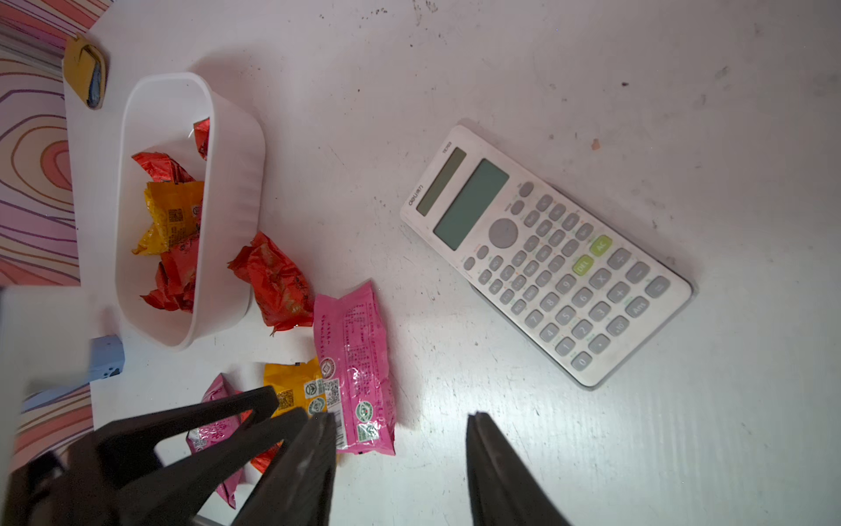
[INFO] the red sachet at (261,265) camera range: 27.3 centimeters
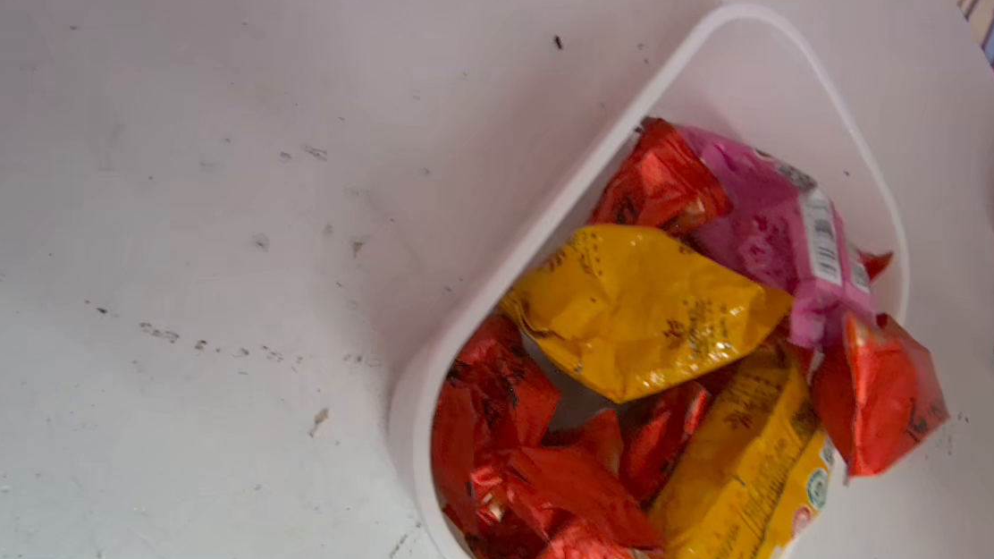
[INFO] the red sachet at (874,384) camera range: 20.8 centimeters
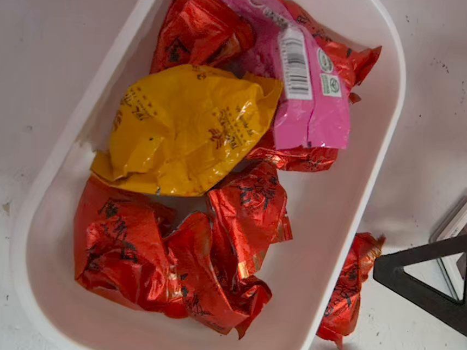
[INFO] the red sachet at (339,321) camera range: 27.3 centimeters
